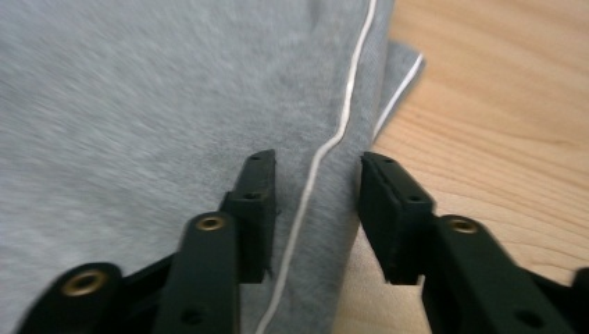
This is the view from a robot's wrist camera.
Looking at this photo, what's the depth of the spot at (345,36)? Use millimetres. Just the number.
152
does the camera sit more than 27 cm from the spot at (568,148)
no
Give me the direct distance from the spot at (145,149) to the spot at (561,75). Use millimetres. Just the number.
222
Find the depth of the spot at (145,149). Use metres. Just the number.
0.110
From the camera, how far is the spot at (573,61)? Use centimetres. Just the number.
17.8
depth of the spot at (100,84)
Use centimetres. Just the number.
12.5
